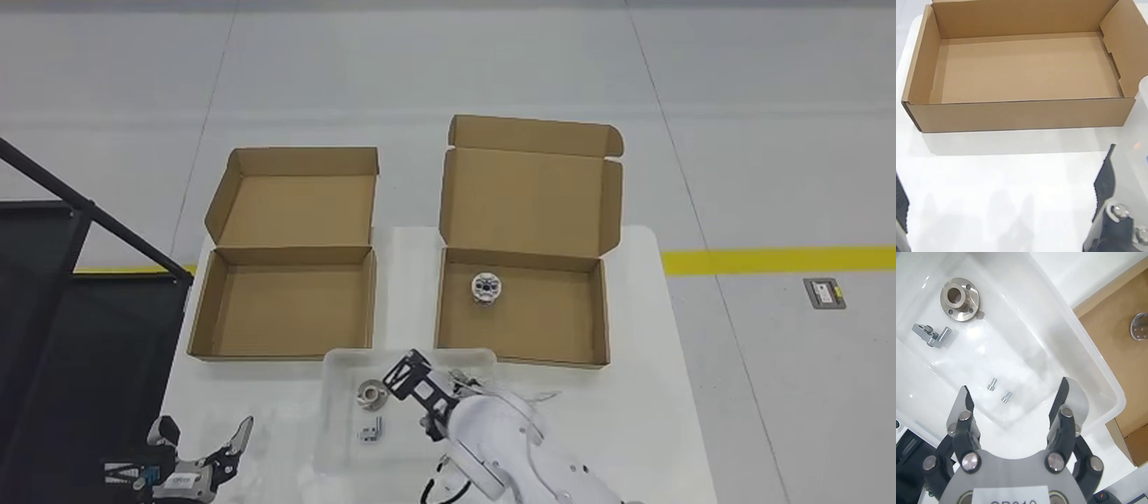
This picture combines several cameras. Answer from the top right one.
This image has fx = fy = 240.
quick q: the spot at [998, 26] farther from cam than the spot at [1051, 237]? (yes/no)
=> yes
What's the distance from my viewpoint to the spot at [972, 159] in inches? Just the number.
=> 11.4
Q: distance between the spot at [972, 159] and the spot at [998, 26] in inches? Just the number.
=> 9.6
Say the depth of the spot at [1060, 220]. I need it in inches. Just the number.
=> 10.2
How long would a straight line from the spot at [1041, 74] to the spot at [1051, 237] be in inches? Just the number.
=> 9.5
